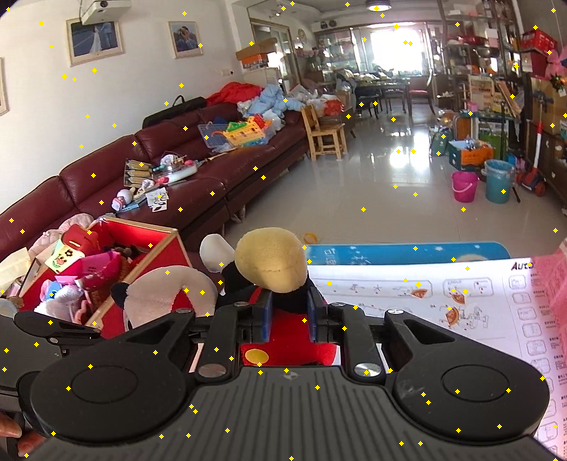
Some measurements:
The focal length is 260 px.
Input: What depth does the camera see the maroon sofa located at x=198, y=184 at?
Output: 1.6 m
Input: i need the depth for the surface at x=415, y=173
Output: 2.1 m
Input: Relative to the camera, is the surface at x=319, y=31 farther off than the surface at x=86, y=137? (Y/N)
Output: Y
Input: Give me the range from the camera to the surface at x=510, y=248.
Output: 1.1 m
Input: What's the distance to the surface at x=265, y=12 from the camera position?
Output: 3.2 m
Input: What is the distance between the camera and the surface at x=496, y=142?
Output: 1.8 m
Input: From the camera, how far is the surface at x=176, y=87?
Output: 2.2 m
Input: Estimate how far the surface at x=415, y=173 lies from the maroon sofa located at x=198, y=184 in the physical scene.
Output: 1.7 m
